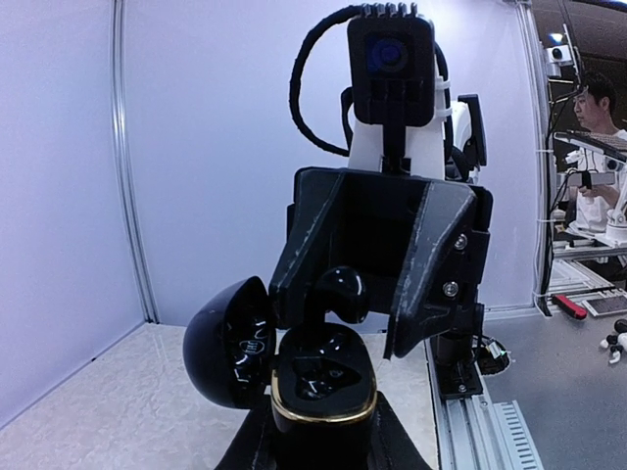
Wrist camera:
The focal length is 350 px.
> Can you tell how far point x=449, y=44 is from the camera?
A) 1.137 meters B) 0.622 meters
B)
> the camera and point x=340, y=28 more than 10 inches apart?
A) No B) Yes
B)
